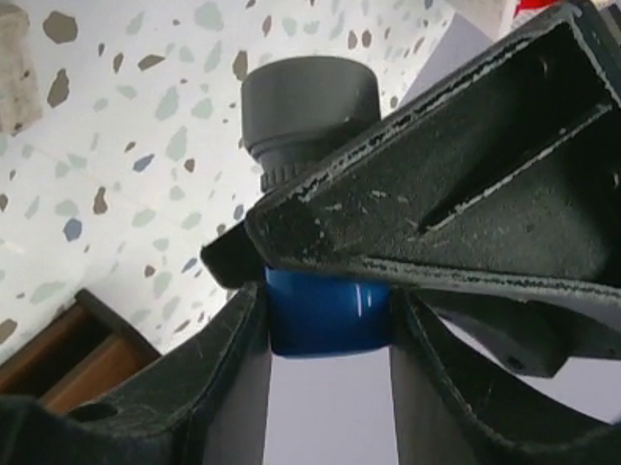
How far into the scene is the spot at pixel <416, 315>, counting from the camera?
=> approximately 11.7 centimetres
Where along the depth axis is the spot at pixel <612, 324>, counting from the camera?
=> approximately 14.1 centimetres
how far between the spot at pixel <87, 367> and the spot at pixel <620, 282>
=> approximately 31.0 centimetres
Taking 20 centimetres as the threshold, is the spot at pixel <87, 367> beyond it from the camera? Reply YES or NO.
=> YES
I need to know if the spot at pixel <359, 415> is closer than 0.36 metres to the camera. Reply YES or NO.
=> NO
